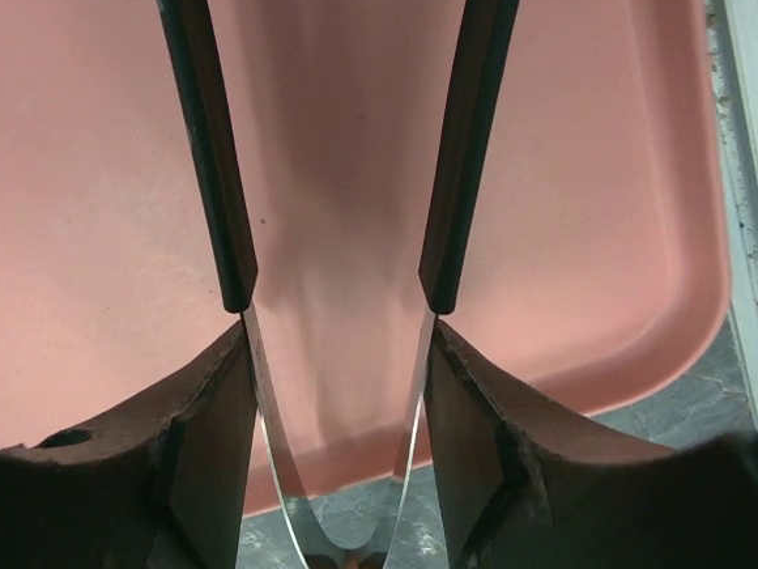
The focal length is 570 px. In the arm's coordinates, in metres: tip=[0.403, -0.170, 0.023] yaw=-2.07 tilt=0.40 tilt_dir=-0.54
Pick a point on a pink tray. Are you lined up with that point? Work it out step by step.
Pink tray: at (9, 297)
Going straight down, the gripper lands at: (341, 307)
Gap right in the picture ~ -0.093 m
Gap up in the picture ~ 0.004 m
Picture right, in the arm's axes = (cos(yaw), sin(yaw)) = (cos(-2.07), sin(-2.07)) = (-0.479, -0.878)
Picture up, in the arm's axes = (-sin(yaw), cos(yaw)) = (0.878, -0.479)
Move = gap right * picture right + gap up * picture up = -0.093 * (-0.479, -0.878) + 0.004 * (0.878, -0.479) = (0.048, 0.080) m
New position = tip + move = (0.403, -0.170) + (0.048, 0.080) = (0.451, -0.090) m
Distance to move = sqrt(0.048**2 + 0.080**2) = 0.093 m
Lined up (within 0.02 m)? 0.093 >= 0.02, so no
